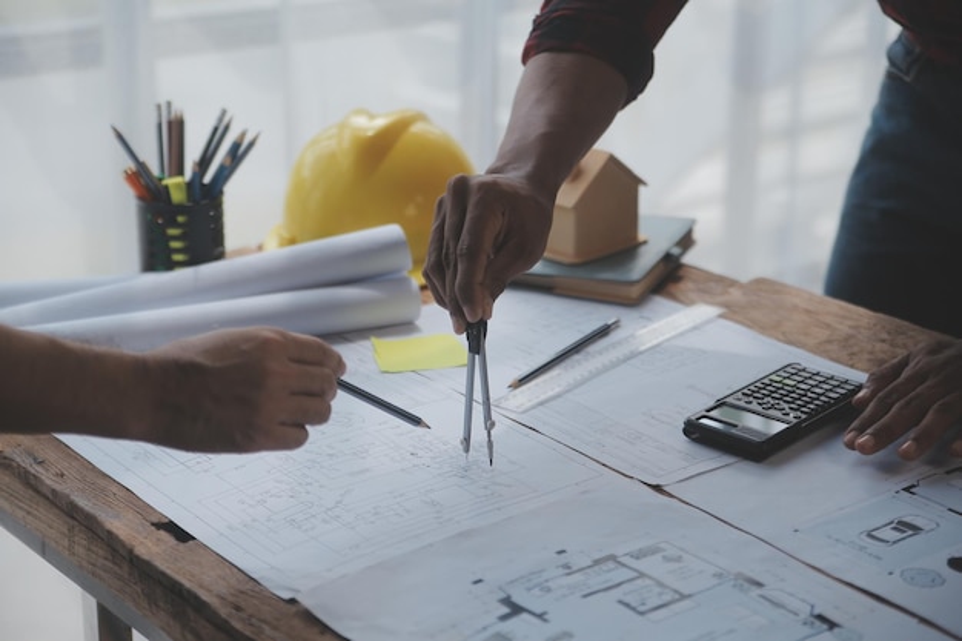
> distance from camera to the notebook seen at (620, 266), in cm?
202.7 cm.
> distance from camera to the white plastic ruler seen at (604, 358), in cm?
186.8 cm.
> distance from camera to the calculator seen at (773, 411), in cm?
171.7 cm.
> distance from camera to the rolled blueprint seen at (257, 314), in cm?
186.8 cm.
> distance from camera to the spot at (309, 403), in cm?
155.2 cm.
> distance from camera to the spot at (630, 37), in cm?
197.4 cm.
